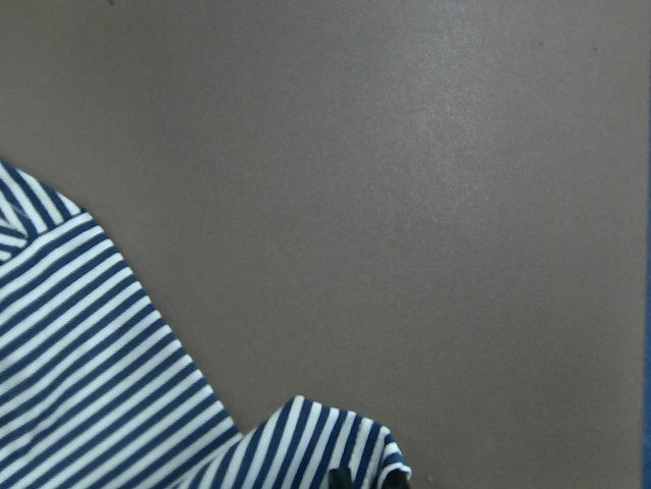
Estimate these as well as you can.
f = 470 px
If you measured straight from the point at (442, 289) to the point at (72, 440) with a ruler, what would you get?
13.5cm

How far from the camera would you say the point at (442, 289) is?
17.0cm

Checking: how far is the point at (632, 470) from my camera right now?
16.0cm

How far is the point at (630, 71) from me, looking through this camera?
18.4cm

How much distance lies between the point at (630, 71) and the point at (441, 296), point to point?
11.7cm

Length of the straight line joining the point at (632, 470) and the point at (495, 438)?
4.8cm

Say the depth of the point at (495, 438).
16.1cm

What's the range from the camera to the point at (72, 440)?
15.4cm

